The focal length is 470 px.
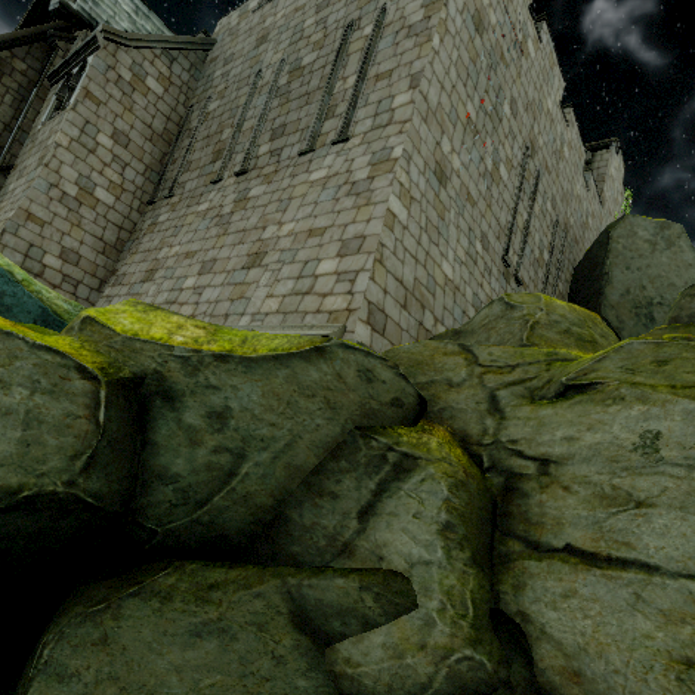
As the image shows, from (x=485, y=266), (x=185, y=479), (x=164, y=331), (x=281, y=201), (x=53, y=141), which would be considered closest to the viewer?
(x=185, y=479)

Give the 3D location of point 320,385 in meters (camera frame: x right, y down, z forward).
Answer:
(-0.22, 0.33, 3.93)

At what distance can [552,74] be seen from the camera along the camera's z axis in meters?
14.6

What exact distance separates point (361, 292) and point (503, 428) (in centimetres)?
336

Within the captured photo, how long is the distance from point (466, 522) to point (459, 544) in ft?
0.63

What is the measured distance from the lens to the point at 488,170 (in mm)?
11395

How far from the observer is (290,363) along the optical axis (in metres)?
3.85

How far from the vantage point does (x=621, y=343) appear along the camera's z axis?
3860 mm

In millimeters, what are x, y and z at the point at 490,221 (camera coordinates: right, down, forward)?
(3456, -2984, 11542)

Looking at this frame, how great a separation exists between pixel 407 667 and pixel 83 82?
16.0m

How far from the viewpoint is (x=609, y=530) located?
2.93 meters

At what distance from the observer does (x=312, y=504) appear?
12.2 ft

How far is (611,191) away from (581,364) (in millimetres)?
20982

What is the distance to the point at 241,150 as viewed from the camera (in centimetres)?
1245

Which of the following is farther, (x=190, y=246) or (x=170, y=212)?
(x=170, y=212)

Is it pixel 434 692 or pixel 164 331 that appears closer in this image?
pixel 434 692

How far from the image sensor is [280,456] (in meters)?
3.74

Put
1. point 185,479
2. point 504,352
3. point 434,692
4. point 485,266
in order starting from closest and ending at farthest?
1. point 434,692
2. point 185,479
3. point 504,352
4. point 485,266

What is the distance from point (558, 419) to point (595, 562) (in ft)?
3.97

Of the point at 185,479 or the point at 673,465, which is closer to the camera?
the point at 673,465

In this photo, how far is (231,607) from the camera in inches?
126

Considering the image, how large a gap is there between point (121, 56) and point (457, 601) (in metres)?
16.7

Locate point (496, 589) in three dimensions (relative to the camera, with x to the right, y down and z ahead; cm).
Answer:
(104, 169, 313)
